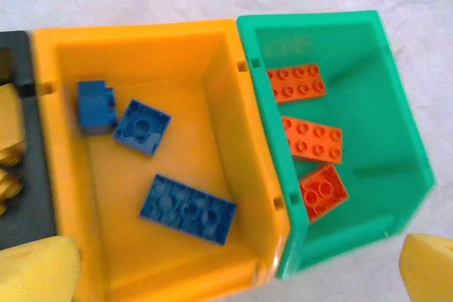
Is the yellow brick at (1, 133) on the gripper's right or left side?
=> Left
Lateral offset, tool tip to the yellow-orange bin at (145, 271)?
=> 6.6 centimeters left
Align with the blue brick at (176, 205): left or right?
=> Left
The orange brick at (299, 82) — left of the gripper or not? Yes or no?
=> No
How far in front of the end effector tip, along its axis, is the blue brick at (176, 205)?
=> About 11.4 centimeters
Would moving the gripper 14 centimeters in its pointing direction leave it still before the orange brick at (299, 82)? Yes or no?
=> Yes
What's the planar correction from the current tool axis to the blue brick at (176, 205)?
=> 4.3 centimeters left, 7.5 centimeters down
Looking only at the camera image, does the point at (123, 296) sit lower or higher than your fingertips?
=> Lower
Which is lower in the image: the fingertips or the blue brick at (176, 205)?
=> The fingertips
